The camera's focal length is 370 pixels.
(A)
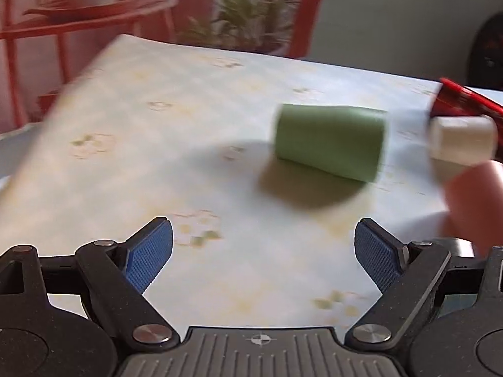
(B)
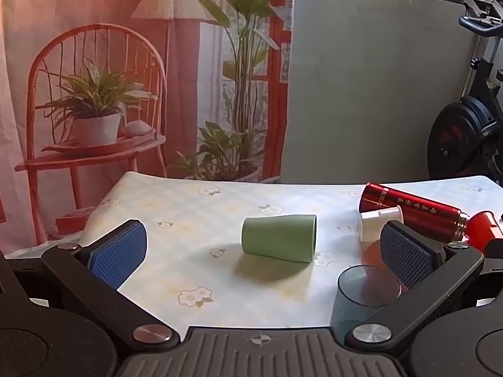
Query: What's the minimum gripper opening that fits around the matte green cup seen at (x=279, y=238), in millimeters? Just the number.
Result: 64
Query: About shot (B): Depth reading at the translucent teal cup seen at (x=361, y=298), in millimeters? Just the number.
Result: 335
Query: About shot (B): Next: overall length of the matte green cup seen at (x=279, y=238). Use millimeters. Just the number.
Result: 107
